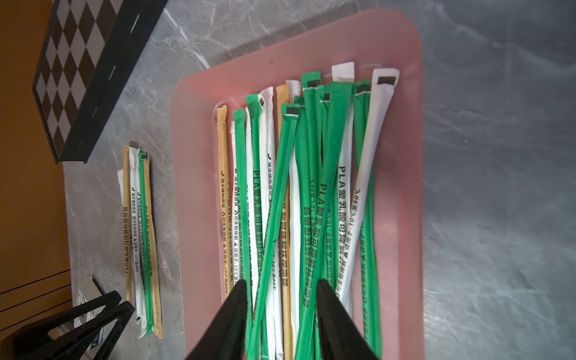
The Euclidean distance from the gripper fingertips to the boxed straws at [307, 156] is 0.093 m.
